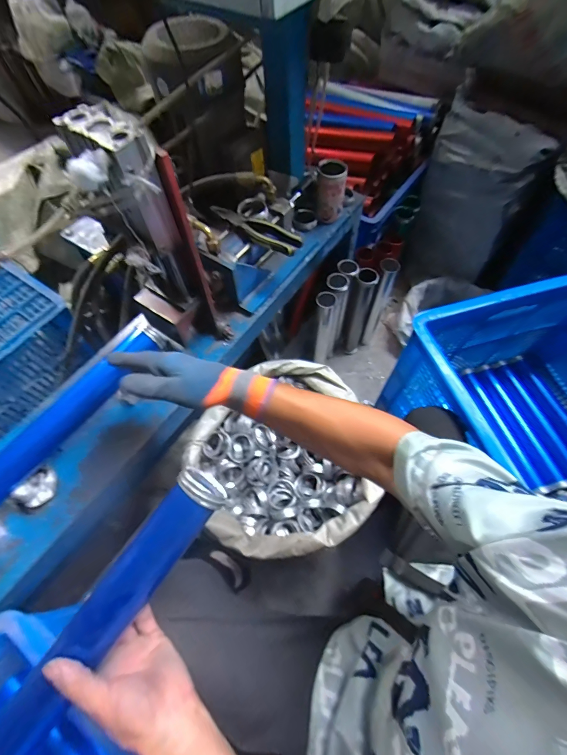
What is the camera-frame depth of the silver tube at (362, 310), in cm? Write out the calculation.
Edges: (369, 268), (345, 353)
Physical size across the line of sight ≈ 26.7 cm
Apparent size = √((369 − 345)² + (353 − 268)²) = 88 px
Focal length ≈ 330 px
Distance = focal length × physical size / apparent size = 330 × 26.7 / 88 = 100.1 cm
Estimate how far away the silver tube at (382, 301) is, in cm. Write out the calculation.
Edges: (390, 257), (369, 343)
Physical size across the line of sight ≈ 27.1 cm
Apparent size = √((390 − 369)² + (343 − 257)²) = 89 px
Distance = focal length × physical size / apparent size = 330 × 27.1 / 89 = 100.5 cm
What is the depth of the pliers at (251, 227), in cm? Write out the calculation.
Edges: (211, 210), (302, 246)
Physical size across the line of sight ≈ 18.5 cm
Apparent size = √((302 − 211)² + (246 − 210)²) = 98 px
Distance = focal length × physical size / apparent size = 330 × 18.5 / 98 = 62.3 cm
